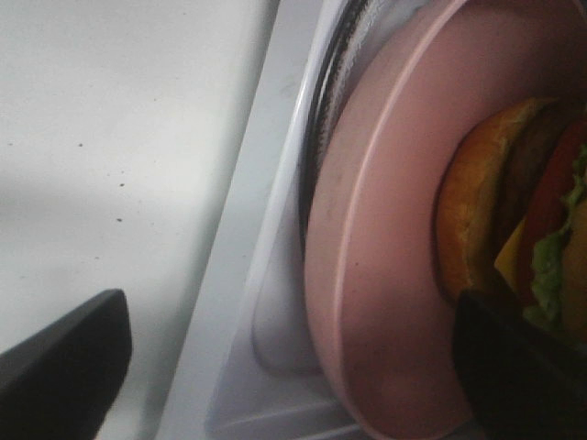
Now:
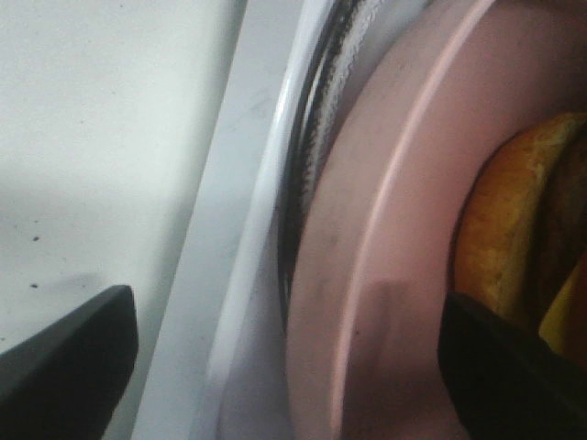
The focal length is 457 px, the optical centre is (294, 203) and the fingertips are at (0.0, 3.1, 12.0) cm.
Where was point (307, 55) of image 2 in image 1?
[322, 51]
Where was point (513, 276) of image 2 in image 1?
[479, 224]
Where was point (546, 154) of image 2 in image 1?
[509, 129]
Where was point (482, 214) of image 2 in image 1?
[457, 176]
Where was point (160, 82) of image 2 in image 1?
[209, 72]
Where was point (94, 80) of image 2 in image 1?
[162, 68]
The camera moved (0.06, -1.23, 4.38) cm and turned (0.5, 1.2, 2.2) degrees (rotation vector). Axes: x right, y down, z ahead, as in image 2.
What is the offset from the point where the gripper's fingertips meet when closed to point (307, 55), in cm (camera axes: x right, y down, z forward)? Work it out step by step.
In image 1: (322, 51)
Lens distortion: small
Without the rotation = (322, 51) rotated by (-0.5, -1.2, -2.2) degrees = (307, 55)
Shift in x = 307 − 307 = 0 px, too small to triangulate
Depth ≈ 11.9 cm
Right of the camera = (x − centre x) × depth / focal length = (307 − 294) × 11.9 / 457 = 0.3 cm
Down from the camera = (y − centre y) × depth / focal length = (55 − 203) × 11.9 / 457 = -3.9 cm
From the fingertips = (right, down, depth) − fingertips = (0.3, -3.9, 11.9) − (0.0, 3.1, 12.0) = (0.3, -7.0, -0.1) cm
Is that point where the fingertips would close? no
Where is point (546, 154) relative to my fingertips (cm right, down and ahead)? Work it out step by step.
In image 1: (509, 129)
Lens distortion: small
Without the rotation = (509, 129) rotated by (-0.5, -1.2, -2.2) degrees = (494, 126)
Shift in x = 494 − 546 = -52 px
Pixels from centre = 494 − 294 = 200 px
Depth = (focal length × move right − pixels from centre × move ahead) / shift = (457 × 0.06 − 200 × 4.38) / (-52) = (27.42 − 876) / (-52) = -848.58 / (-52) = 16.3 cm
Right of the camera = (x − centre x) × depth / focal length = (546 − 294) × 16.3 / 457 = 9.0 cm
Down from the camera = (y − centre y) × depth / focal length = (154 − 203) × 16.3 / 457 = -1.7 cm
From the fingertips = (right, down, depth) − fingertips = (9.0, -1.7, 16.3) − (0.0, 3.1, 12.0) = (9.0, -4.8, 4.3) cm
Is that point where the fingertips would close? no
